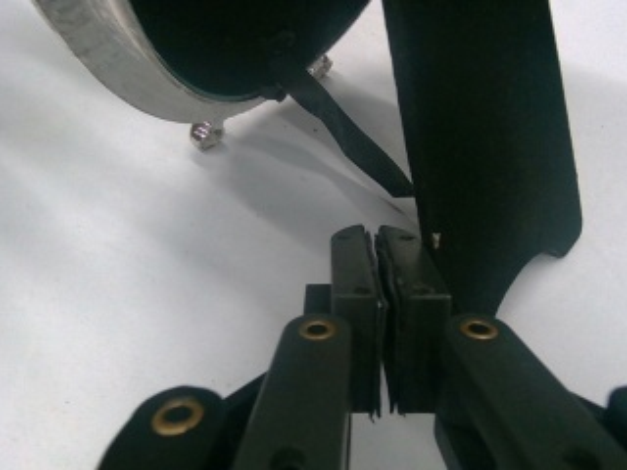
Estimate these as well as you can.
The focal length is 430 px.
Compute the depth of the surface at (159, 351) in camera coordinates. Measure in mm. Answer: 120
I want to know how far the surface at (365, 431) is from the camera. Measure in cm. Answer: 10
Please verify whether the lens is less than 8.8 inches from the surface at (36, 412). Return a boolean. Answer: true
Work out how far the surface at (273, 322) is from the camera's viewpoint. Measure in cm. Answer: 12
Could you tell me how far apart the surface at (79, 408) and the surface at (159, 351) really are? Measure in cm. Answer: 2
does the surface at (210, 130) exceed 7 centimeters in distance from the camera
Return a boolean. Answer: true
